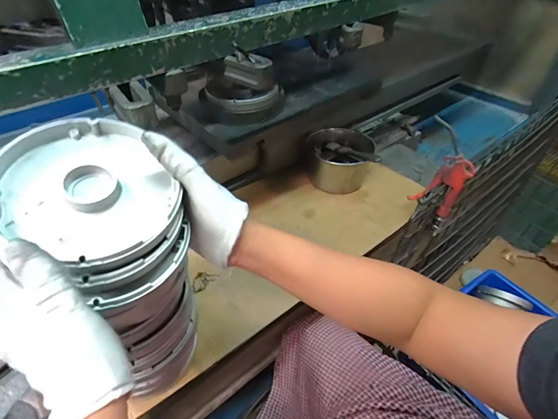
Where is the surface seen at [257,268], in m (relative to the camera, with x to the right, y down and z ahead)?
(-0.021, 0.058, 0.324)

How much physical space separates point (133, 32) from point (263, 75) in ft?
0.447

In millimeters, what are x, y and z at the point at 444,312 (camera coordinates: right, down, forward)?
(150, 93, 301)

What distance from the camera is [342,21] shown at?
47.4 centimetres

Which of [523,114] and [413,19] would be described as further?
[523,114]

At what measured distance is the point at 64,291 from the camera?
20.5 cm

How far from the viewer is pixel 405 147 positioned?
92.3cm

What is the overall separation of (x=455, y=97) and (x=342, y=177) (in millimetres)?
985

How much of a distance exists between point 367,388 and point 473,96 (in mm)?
1295

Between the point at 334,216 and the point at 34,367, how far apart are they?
556 millimetres

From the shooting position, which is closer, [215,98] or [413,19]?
[413,19]

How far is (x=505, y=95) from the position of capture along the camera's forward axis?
1289mm

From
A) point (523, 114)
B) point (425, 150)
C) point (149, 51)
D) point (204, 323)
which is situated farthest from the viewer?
point (523, 114)

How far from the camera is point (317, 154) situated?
0.755 meters

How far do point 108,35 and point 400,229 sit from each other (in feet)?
1.823

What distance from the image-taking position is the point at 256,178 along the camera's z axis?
2.379 ft

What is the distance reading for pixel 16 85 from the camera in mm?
282

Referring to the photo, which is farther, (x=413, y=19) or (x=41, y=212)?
(x=413, y=19)

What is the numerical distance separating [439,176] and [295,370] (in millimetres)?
478

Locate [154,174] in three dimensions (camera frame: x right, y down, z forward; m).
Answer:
(-0.114, -0.032, 0.306)

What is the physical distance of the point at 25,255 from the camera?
0.195 meters

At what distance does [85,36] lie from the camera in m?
0.302

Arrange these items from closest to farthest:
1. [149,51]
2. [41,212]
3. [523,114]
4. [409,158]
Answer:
[41,212]
[149,51]
[409,158]
[523,114]
